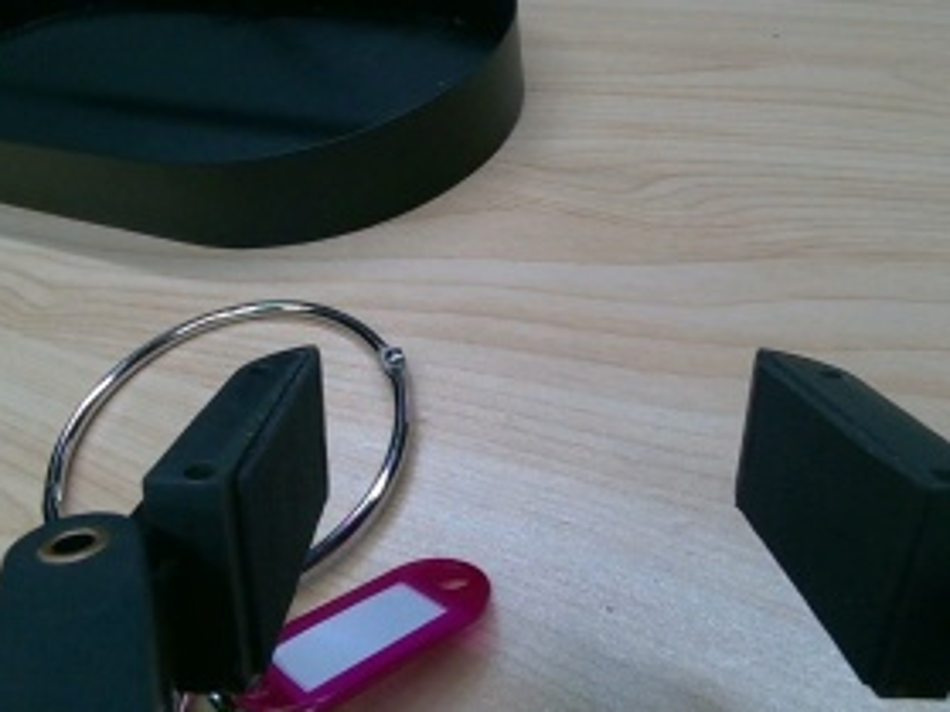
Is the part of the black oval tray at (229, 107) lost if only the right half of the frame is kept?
Yes.
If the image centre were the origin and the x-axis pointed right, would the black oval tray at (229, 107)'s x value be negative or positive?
Negative.
